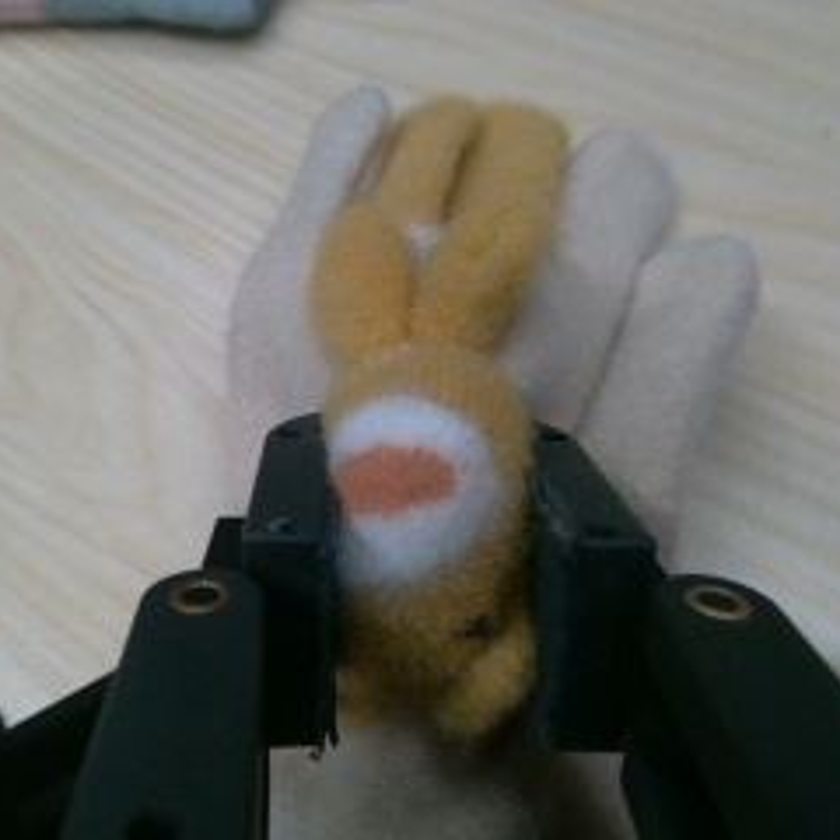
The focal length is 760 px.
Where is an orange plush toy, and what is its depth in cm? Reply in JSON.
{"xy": [435, 246], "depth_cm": 11.1}
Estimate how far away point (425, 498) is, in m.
0.08
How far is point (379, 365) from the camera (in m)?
0.09
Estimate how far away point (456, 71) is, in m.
0.19
